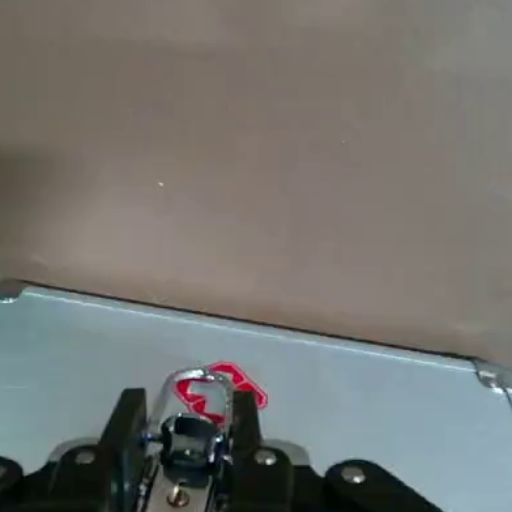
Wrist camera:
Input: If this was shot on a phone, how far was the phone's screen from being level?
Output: 28 deg.
